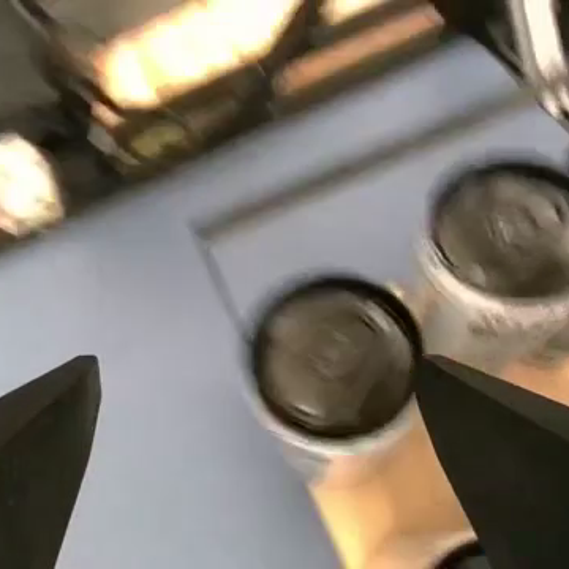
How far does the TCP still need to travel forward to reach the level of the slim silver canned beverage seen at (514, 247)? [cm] 5.7 centimeters
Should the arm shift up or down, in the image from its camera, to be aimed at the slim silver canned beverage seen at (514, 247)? up
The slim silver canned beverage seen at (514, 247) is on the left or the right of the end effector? right
